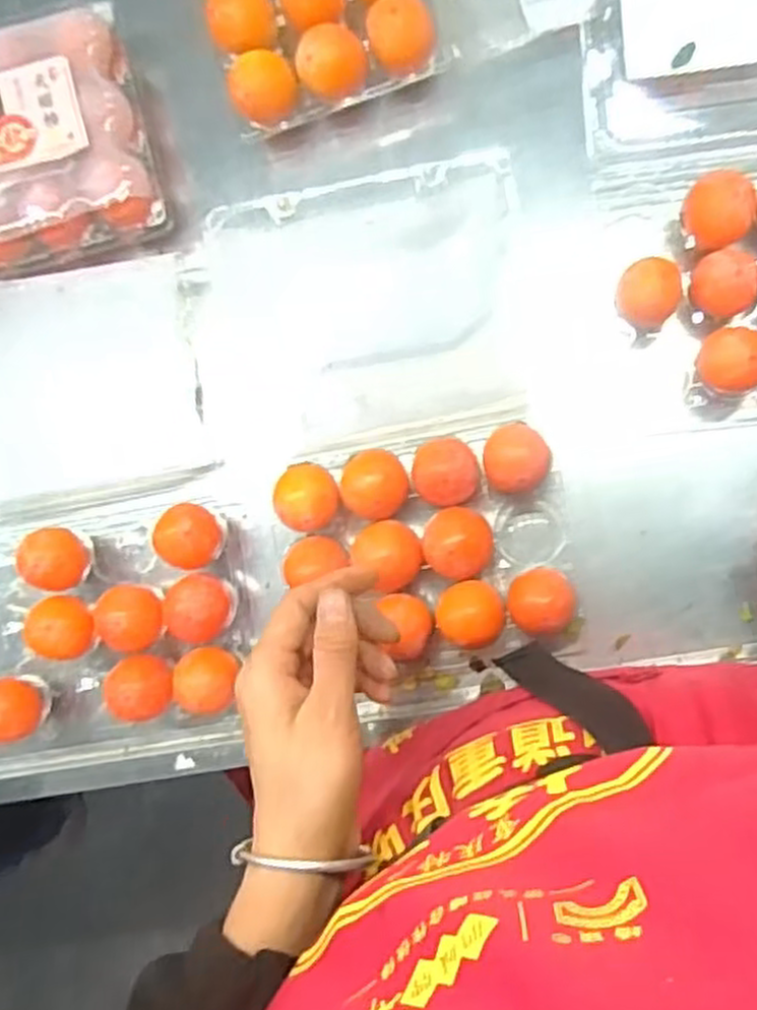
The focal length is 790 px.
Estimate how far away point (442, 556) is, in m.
0.487
